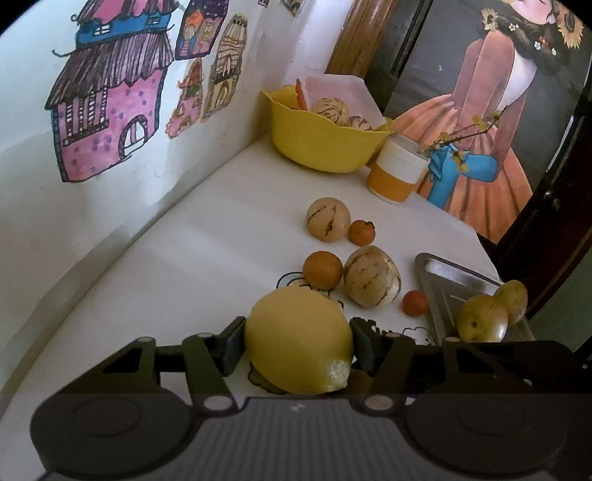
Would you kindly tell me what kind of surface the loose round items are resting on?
A white tabletop with some black drawings.
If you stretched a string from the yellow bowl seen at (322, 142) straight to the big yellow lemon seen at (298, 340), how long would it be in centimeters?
30.2
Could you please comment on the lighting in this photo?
The lighting is soft and uneven, with a brighter area toward the back and dimmer areas near the gripper.
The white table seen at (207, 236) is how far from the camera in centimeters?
22.2
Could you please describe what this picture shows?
A black robotic gripper holds a large, round yellow fruit over a white surface scattered with other round fruits, with a yellow bowl, a metal tray and painted artwork in the background.
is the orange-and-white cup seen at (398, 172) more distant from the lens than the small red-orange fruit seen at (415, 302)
yes
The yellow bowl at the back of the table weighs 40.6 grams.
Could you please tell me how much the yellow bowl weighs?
The yellow bowl weighs 40.6 grams.
